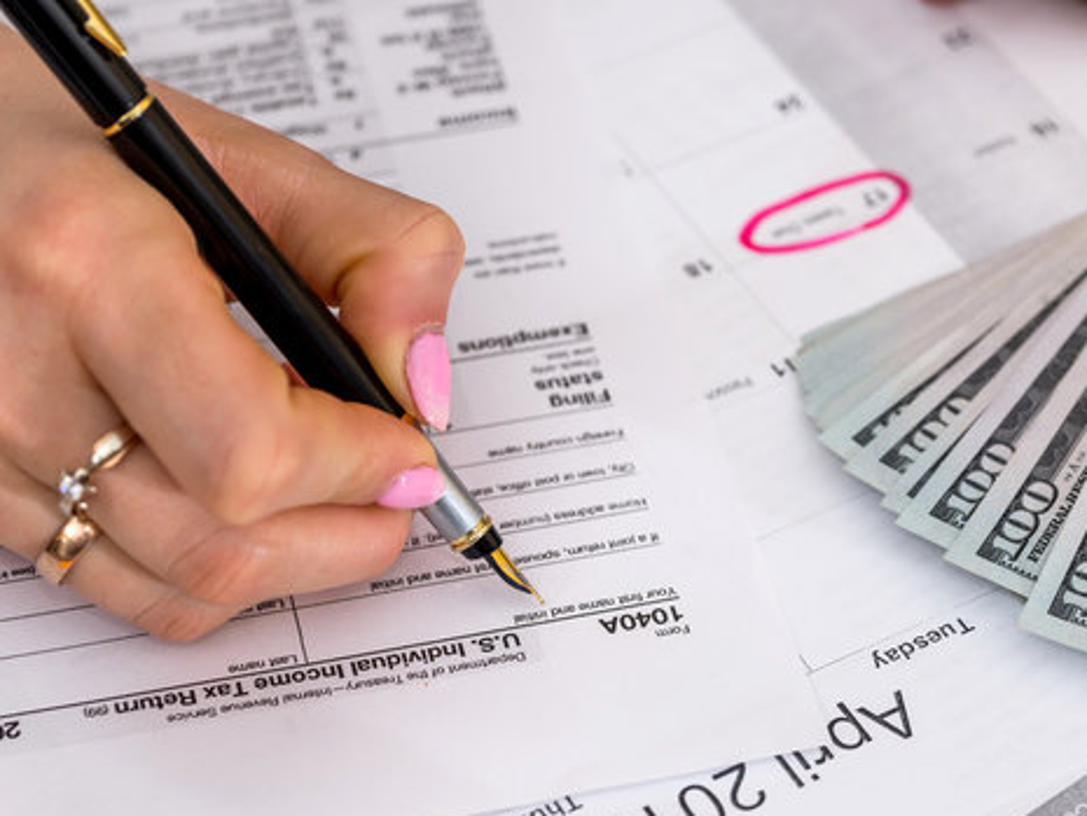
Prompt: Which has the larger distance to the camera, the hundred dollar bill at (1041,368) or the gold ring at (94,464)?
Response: The hundred dollar bill.

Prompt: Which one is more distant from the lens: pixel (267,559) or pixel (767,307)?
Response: Pixel (767,307), by depth.

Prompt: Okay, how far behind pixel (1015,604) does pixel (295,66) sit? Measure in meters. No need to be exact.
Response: Around 0.08 meters, I think.

